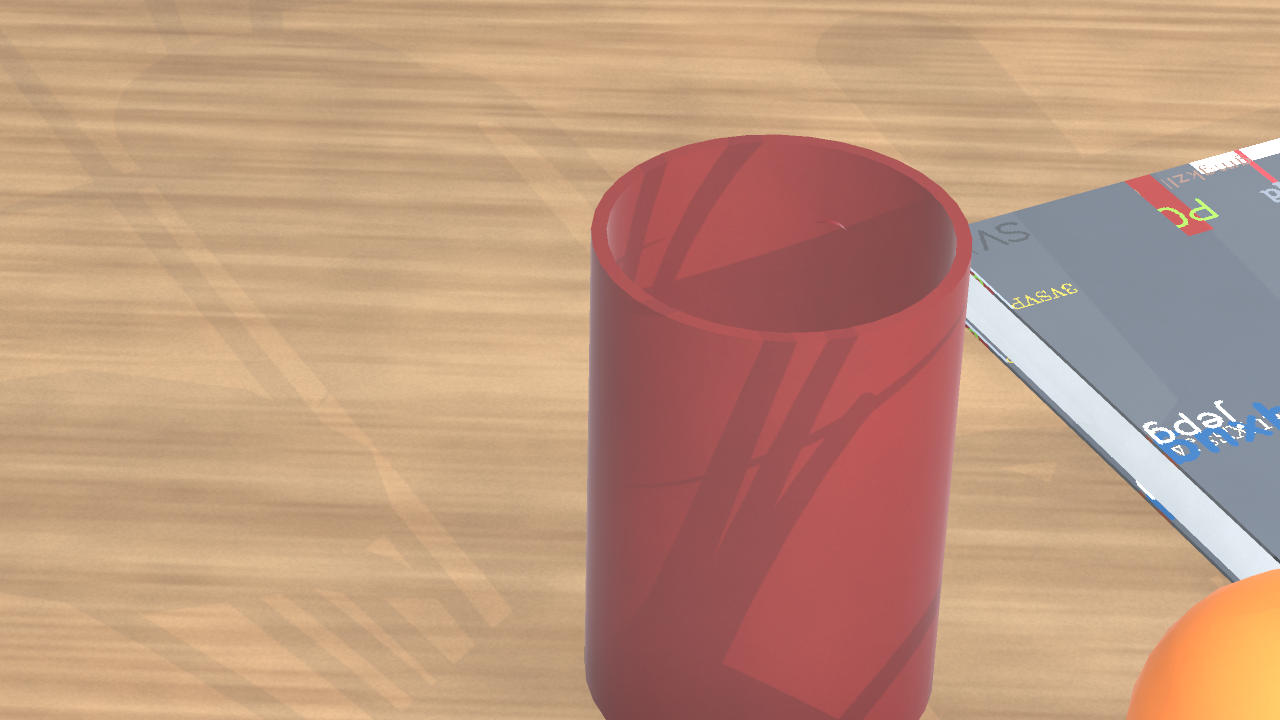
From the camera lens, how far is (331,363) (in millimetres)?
805

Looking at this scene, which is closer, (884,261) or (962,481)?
(884,261)

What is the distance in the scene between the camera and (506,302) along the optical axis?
82.7cm

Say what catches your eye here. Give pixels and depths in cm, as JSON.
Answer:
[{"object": "mug", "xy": [770, 440], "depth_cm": 63.9}]

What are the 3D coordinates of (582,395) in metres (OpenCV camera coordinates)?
(-0.013, 0.008, 0.796)

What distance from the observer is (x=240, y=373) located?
31.52 inches

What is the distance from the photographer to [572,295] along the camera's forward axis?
0.830m

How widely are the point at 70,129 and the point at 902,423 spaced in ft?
1.055

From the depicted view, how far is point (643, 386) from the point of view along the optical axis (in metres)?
0.645

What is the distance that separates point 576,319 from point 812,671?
0.173m

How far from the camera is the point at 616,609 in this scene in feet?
2.240

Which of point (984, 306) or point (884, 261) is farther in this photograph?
point (984, 306)

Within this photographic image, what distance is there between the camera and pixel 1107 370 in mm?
780

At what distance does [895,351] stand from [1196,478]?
0.138 m

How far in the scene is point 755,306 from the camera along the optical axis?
0.706 m

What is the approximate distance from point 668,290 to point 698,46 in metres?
0.247

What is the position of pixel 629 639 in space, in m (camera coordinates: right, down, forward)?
(-0.002, 0.056, 0.682)

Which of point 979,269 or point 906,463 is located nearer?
point 906,463
